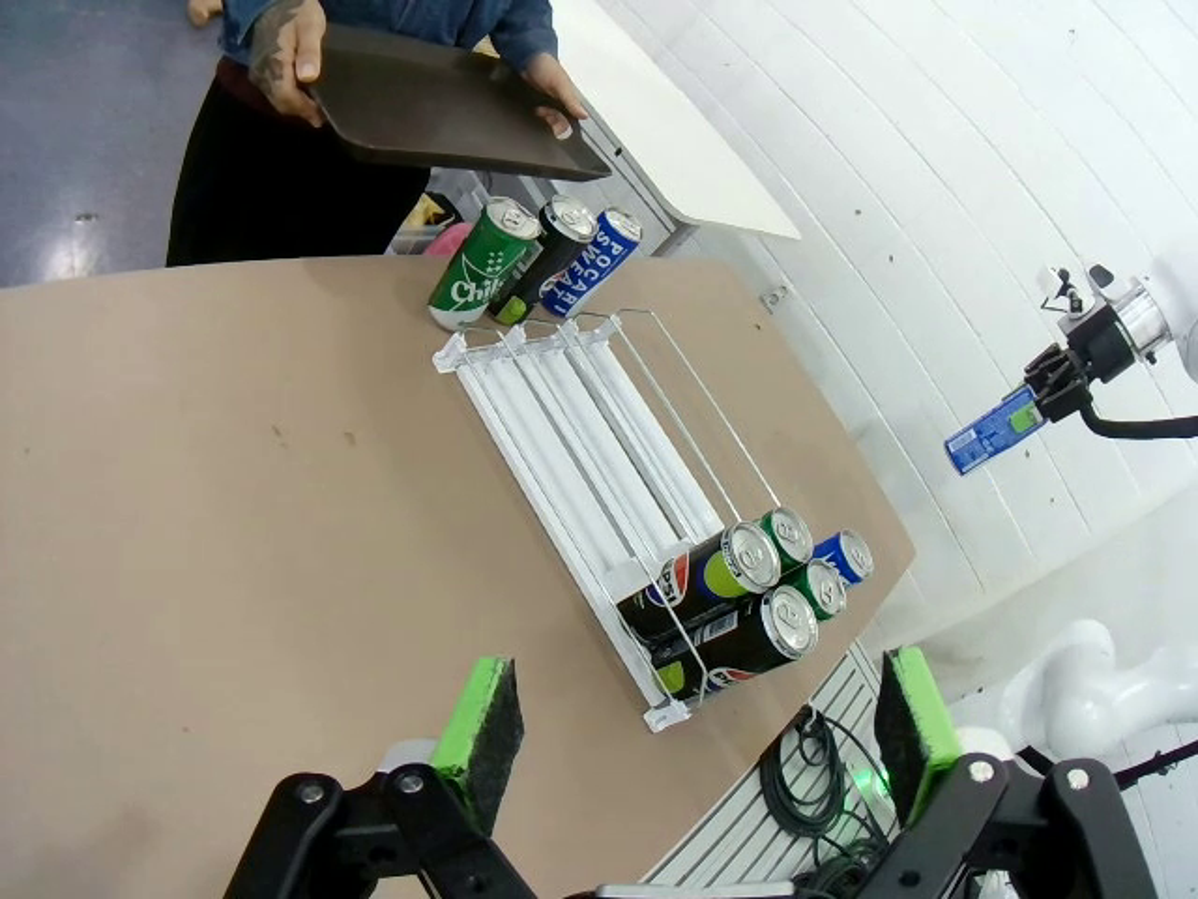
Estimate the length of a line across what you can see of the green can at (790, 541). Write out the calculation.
Actual size ≈ 5.1 cm
Edge pixels: (775, 508), (802, 564)
Size in the image = √((802 − 775)² + (564 − 508)²) = 62 px
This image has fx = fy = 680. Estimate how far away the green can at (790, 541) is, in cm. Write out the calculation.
Distance = focal length × actual size ÷ size in the image = 680 × 5.1 ÷ 62 = 55.9 cm
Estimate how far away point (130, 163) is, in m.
1.476
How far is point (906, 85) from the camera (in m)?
1.655
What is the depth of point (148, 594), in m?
0.346
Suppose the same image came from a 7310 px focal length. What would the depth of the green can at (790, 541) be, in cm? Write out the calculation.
Distance = focal length × actual size ÷ size in the image = 7310 × 5.1 ÷ 62 = 601.3 cm
